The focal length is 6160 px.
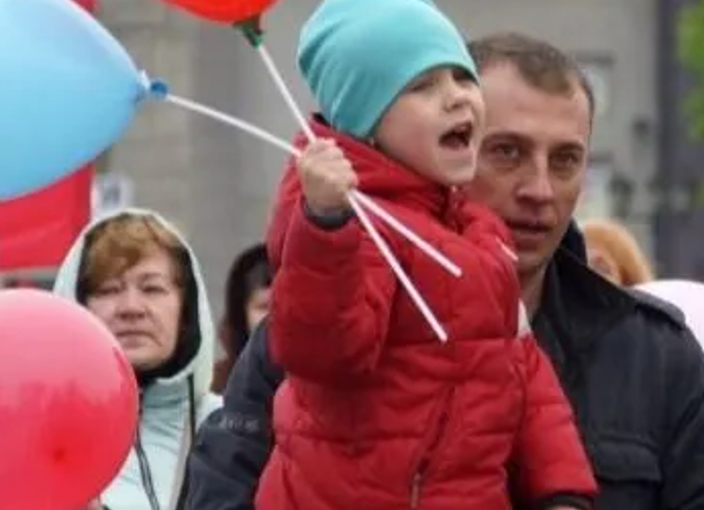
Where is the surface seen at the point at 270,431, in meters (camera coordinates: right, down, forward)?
(-0.11, 0.24, 8.23)

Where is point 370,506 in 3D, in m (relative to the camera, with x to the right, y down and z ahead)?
(0.02, 0.31, 7.61)

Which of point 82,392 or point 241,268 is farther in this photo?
point 241,268

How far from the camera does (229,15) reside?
8.39 meters

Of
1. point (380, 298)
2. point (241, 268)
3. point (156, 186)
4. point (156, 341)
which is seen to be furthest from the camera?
point (156, 186)

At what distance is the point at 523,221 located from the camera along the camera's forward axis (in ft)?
26.8

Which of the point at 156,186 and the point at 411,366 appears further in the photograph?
the point at 156,186

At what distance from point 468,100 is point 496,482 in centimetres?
48

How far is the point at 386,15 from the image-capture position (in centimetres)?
773

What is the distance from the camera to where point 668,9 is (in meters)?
55.6

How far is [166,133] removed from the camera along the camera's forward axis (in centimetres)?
5272

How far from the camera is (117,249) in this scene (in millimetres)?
10795

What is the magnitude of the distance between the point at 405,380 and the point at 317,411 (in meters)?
0.15

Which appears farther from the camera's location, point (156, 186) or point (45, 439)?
point (156, 186)

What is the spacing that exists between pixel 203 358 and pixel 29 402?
7.55 feet

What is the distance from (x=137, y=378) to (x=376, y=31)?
2.97 m

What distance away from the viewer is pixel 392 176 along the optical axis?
25.3 feet

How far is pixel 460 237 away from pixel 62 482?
1.04 metres

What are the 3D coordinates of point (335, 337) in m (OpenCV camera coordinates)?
(-0.02, 0.10, 7.41)

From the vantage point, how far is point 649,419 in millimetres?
8212

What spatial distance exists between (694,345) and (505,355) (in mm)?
745

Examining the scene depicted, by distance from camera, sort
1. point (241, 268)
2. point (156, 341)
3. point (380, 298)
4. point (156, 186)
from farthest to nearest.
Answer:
point (156, 186)
point (241, 268)
point (156, 341)
point (380, 298)

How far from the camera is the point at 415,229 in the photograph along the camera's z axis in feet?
25.1
